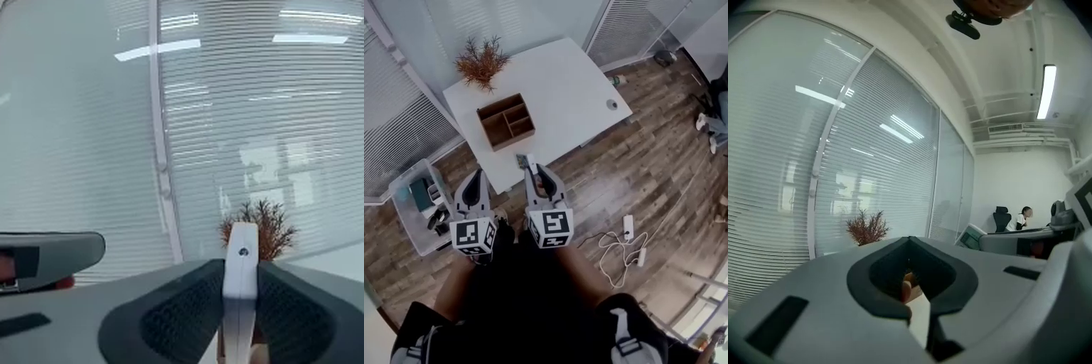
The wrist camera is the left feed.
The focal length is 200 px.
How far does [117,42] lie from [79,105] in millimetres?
302

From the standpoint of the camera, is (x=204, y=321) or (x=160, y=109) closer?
(x=204, y=321)

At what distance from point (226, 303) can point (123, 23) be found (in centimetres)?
104.7

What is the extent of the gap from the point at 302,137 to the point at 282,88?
206mm

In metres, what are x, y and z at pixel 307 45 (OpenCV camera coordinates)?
(0.482, -0.566, 0.616)

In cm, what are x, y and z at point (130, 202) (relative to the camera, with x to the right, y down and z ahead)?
(-19.3, 7.6, 79.5)

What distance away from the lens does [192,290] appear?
0.086m

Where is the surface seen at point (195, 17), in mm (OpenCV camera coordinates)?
(15, -684, 712)

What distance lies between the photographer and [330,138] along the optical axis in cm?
62.4

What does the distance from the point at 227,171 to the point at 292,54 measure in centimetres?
54.2

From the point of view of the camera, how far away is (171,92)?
0.747 m

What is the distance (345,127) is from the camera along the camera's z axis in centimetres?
60.6

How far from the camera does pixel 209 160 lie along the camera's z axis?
0.730 m

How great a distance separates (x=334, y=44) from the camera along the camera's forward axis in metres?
0.586

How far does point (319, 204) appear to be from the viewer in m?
0.650

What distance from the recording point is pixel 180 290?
0.269 feet

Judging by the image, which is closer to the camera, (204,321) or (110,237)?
(204,321)

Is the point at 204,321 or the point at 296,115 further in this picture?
the point at 296,115

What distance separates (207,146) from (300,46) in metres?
0.566

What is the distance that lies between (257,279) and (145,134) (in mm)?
730

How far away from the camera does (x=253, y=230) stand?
4.56 inches
